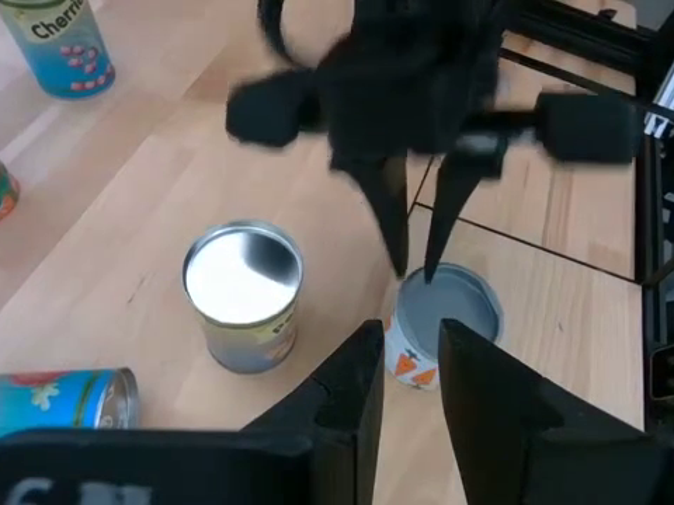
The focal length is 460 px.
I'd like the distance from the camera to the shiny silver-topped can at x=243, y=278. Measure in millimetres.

roughly 262 mm

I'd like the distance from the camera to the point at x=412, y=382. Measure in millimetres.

roughly 284 mm

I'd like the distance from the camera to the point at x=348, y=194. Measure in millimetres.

roughly 423 mm

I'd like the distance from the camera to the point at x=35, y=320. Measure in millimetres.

roughly 334 mm

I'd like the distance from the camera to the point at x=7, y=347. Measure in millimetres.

roughly 323 mm

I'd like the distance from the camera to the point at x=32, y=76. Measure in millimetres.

roughly 450 mm

